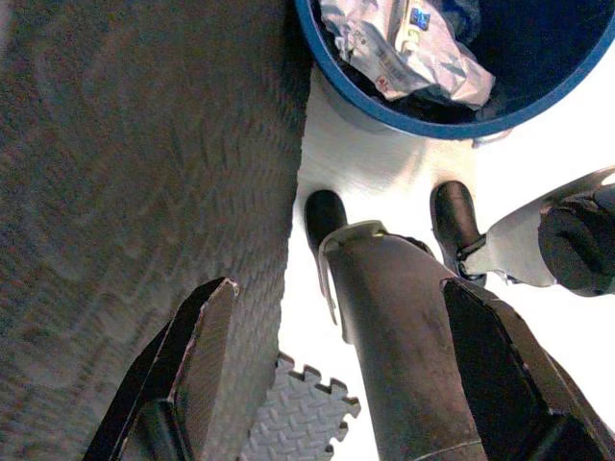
Query: Would you say the bin at pixel (384, 111) sits under 26 centimetres away from the camera?
Result: No.
Query: depth of point (166, 238)
Roughly is fine. Don't use digits.
Result: Eighteen centimetres.
Query: What distance is there between the bin at pixel (384, 111) and point (508, 412)? Roughly is fine. Don't use digits.
Result: Thirty-three centimetres.
